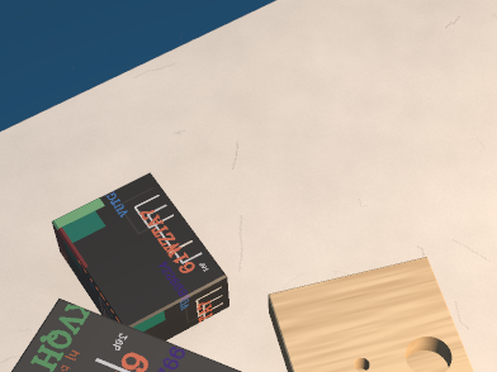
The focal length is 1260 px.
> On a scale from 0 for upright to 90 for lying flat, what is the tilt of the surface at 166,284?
90°.
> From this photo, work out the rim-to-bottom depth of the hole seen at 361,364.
8 mm.
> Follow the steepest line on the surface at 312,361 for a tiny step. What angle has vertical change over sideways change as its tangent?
0°.
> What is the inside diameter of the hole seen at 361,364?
6 mm.
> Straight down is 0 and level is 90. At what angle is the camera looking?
37°.
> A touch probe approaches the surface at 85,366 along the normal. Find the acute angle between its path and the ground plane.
90°.
